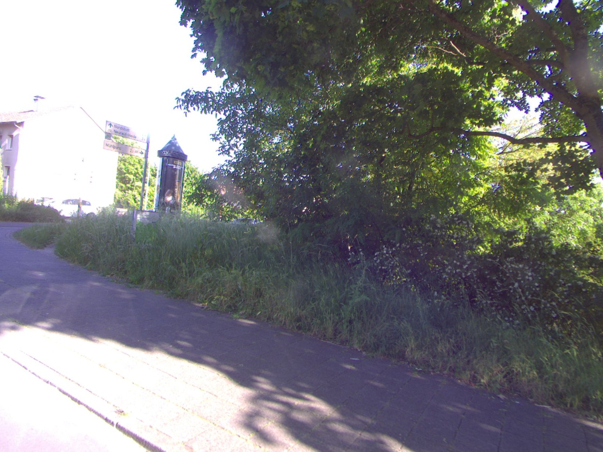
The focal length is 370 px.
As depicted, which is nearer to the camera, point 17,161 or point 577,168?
point 577,168

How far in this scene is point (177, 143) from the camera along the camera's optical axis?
73.2 feet

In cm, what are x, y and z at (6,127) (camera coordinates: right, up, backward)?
(-2728, 879, -3526)

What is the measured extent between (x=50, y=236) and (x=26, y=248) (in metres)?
1.46

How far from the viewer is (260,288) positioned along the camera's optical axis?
606 centimetres

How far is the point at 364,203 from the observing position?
7522 mm

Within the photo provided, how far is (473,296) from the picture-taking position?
713 centimetres

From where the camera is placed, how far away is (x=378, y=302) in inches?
220

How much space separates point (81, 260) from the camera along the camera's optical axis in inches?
323

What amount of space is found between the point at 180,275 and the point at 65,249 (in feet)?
13.1

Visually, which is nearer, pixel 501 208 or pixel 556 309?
pixel 556 309

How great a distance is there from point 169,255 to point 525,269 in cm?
656

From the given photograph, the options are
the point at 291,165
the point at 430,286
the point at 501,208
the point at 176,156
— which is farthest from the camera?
the point at 176,156

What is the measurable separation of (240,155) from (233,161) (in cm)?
117

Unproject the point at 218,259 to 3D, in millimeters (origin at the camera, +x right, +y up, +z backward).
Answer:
(-1713, -671, -7731)

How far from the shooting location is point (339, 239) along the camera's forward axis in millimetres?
9071

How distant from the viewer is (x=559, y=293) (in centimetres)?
586

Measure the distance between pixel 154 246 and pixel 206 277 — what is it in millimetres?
1460

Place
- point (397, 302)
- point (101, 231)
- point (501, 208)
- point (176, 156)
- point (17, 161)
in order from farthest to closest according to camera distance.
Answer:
point (17, 161)
point (176, 156)
point (501, 208)
point (101, 231)
point (397, 302)

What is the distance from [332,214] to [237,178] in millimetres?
3007

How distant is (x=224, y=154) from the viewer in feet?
36.1

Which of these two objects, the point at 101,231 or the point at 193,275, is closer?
the point at 193,275

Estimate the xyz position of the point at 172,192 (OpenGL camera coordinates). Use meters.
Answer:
(-7.52, 1.88, -21.87)
